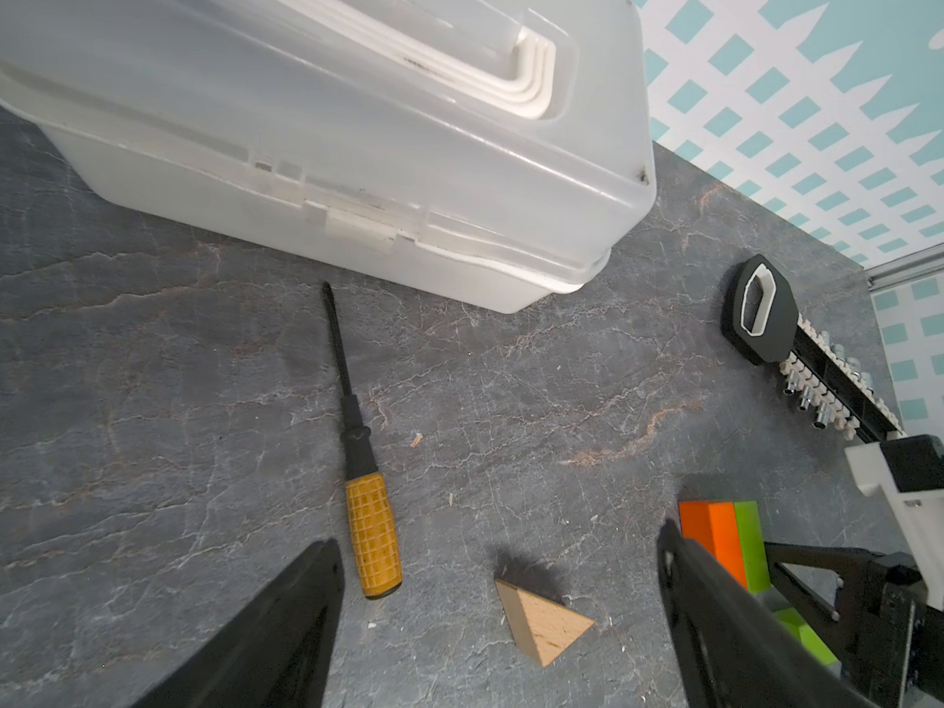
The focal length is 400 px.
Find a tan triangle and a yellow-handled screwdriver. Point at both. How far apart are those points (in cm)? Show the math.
Tan triangle: at (542, 618), depth ≈ 21.9 cm
Yellow-handled screwdriver: at (362, 467), depth ≈ 21.0 cm
Difference in the image plane ≈ 12.6 cm
Depth difference = 21.9 − 21.0 = 0.9 cm
Distance = √(difference in the image plane² + depth difference²) = √(12.6² + 0.9²) = 12.6 cm
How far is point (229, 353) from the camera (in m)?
0.206
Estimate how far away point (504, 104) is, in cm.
15.9
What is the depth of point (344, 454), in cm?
21.9
